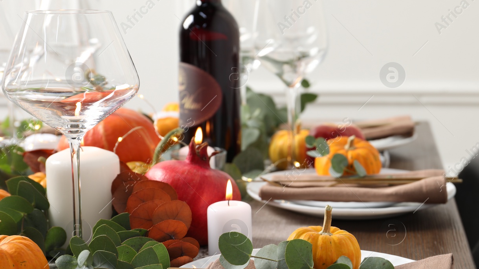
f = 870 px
From where the picture was taken, the pomegranate at <195, 186> is about 87 centimeters away.
Looking at the spot at pixel <232, 45> and the spot at pixel <312, 213>, what sits nearer the lens is the spot at pixel <312, 213>.
The image puts the spot at pixel <20, 133> at a depth of 129 centimeters.
The scene depth at the spot at pixel <298, 58> is 122 centimeters.
Going straight from the pomegranate at <195, 186> to the spot at pixel <298, 58> covers 40 centimeters.
The segment joining the spot at pixel <312, 213> and the spot at pixel <20, 133> has a length of 57 centimeters.
